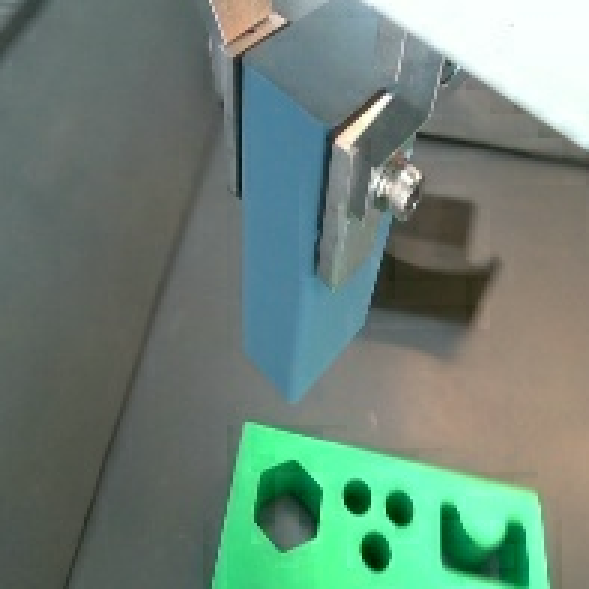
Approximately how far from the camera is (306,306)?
157 mm

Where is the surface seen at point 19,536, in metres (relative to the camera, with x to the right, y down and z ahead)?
(-0.204, 0.135, 0.330)

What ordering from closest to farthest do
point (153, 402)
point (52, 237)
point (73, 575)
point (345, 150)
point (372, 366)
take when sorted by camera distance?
point (345, 150)
point (73, 575)
point (52, 237)
point (153, 402)
point (372, 366)

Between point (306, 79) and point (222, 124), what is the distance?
53.8 centimetres

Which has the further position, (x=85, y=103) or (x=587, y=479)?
(x=85, y=103)

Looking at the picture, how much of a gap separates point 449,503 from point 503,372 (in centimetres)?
15.9

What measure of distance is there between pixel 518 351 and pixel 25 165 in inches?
19.15

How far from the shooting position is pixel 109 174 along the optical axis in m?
0.47

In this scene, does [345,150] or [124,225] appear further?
[124,225]

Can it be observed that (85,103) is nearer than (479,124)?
Yes

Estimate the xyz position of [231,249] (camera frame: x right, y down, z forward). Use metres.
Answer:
(-0.071, -0.038, 0.529)

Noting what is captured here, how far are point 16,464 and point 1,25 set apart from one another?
1.022 feet

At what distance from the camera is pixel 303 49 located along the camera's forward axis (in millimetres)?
132

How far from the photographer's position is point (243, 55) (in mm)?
130

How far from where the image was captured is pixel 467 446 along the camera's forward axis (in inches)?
16.97

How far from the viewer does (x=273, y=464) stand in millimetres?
359

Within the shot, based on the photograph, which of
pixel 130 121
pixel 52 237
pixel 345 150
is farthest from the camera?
pixel 130 121

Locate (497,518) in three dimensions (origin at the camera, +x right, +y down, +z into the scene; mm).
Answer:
(150, 124, 350)

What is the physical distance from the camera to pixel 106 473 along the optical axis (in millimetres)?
397

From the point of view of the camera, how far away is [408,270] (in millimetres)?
459

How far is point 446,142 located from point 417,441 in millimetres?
339

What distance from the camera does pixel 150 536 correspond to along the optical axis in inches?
14.78

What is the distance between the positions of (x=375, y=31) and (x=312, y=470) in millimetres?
271
